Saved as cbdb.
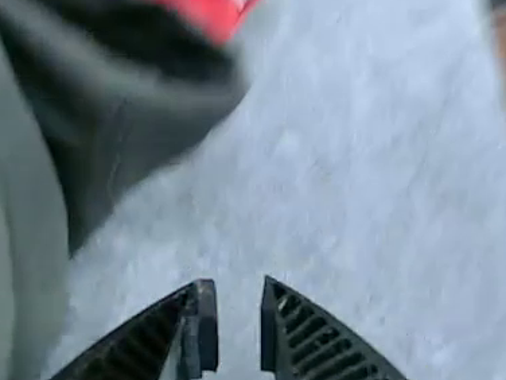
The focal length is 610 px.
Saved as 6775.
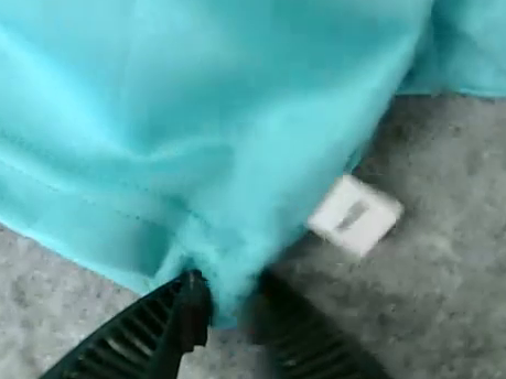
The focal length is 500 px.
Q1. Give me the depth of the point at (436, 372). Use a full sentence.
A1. Along the camera's viewing axis, the point at (436, 372) is 0.128 meters out.

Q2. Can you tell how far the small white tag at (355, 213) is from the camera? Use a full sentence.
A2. The z-distance from the camera to the small white tag at (355, 213) is 0.123 meters.

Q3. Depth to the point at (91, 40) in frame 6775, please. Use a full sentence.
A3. The distance between the lens and the point at (91, 40) in frame 6775 is 0.121 meters.

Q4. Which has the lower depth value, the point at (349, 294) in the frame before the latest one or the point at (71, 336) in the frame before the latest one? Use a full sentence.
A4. Comparing the point at (349, 294) in the frame before the latest one and the point at (71, 336) in the frame before the latest one, the smaller distance from the camera belongs to the point at (71, 336) in the frame before the latest one.

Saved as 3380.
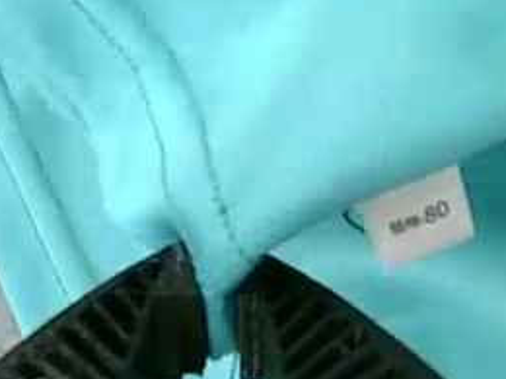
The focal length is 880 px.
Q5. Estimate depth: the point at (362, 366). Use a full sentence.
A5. The picture puts the point at (362, 366) at a depth of 0.101 meters.

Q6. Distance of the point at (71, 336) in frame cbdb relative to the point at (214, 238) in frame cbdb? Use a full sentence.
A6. The 3D distance between the point at (214, 238) in frame cbdb and the point at (71, 336) in frame cbdb comes to 0.057 meters.

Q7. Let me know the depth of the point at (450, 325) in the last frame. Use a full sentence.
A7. From where the picture was taken, the point at (450, 325) in the last frame is about 0.170 meters away.

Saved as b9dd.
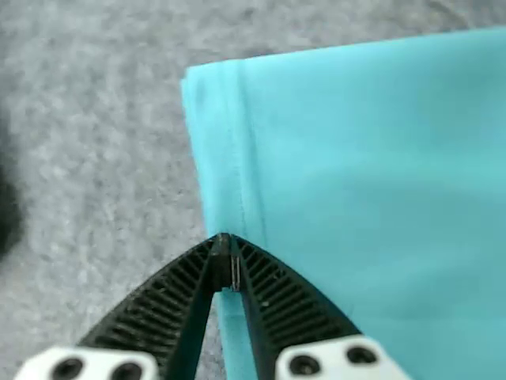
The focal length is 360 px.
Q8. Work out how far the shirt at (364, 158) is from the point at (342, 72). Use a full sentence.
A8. The distance of the shirt at (364, 158) from the point at (342, 72) is about 0.030 meters.

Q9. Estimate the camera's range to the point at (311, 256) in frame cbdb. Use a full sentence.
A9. The camera depth at the point at (311, 256) in frame cbdb is 0.230 meters.

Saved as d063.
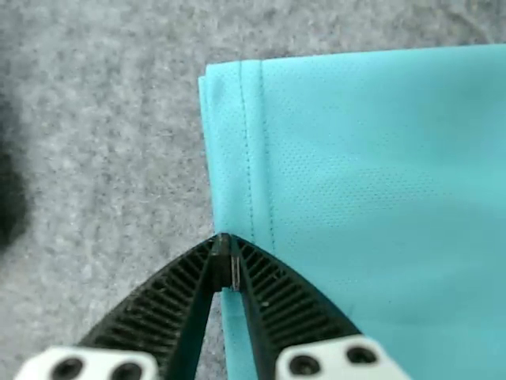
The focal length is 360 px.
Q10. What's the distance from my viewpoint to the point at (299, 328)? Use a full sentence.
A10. The estimated depth of the point at (299, 328) from the camera is 0.083 meters.

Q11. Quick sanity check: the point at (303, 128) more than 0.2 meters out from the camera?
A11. no

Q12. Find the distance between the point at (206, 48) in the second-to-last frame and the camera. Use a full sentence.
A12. The distance from the camera to the point at (206, 48) in the second-to-last frame is 0.124 meters.

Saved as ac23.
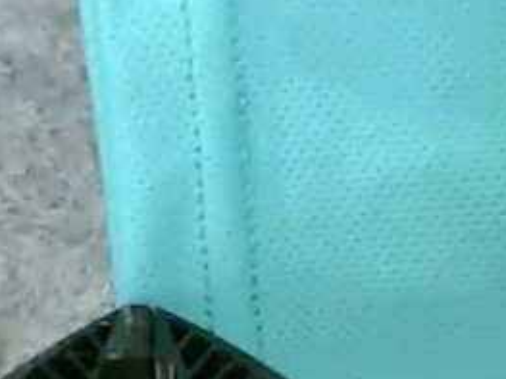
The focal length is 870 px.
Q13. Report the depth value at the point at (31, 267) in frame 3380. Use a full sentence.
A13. Seen from the camera, the point at (31, 267) in frame 3380 lies at a depth of 0.182 meters.

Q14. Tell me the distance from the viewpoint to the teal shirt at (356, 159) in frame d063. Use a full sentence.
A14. The teal shirt at (356, 159) in frame d063 lies at roughly 0.119 meters from the camera.

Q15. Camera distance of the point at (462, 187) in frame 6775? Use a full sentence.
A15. The depth of the point at (462, 187) in frame 6775 is 0.128 meters.

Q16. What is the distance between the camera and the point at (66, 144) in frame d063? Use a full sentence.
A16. The range from the camera to the point at (66, 144) in frame d063 is 0.129 meters.

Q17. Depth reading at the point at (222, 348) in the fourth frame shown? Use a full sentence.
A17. The point at (222, 348) in the fourth frame shown sits 0.129 meters from the camera.

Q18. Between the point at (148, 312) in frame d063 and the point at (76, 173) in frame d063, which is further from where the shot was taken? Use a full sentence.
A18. Checking the point at (76, 173) in frame d063 against the point at (148, 312) in frame d063, the farther from the camera turns out to be the point at (76, 173) in frame d063.

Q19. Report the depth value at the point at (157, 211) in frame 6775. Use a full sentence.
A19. The point at (157, 211) in frame 6775 is at a depth of 0.128 meters.

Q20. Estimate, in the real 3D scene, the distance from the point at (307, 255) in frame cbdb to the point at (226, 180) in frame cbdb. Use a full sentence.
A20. Going straight from the point at (307, 255) in frame cbdb to the point at (226, 180) in frame cbdb covers 0.043 meters.

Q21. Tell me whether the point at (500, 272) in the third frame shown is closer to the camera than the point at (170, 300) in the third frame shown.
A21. no

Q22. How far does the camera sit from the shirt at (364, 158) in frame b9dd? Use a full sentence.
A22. The camera depth at the shirt at (364, 158) in frame b9dd is 0.119 meters.

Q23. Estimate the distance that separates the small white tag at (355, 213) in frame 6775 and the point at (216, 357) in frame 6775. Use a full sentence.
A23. The distance separating the small white tag at (355, 213) in frame 6775 and the point at (216, 357) in frame 6775 is roughly 0.050 meters.

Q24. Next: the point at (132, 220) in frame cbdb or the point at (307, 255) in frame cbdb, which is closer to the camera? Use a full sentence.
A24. Looking at the point at (132, 220) in frame cbdb and the point at (307, 255) in frame cbdb, the camera sits closer to the point at (132, 220) in frame cbdb.

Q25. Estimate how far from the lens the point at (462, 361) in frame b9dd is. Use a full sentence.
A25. The point at (462, 361) in frame b9dd sits 0.121 meters from the camera.

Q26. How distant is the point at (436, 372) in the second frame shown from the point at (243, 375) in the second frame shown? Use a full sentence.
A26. The estimated distance from the point at (436, 372) in the second frame shown to the point at (243, 375) in the second frame shown is 0.049 meters.

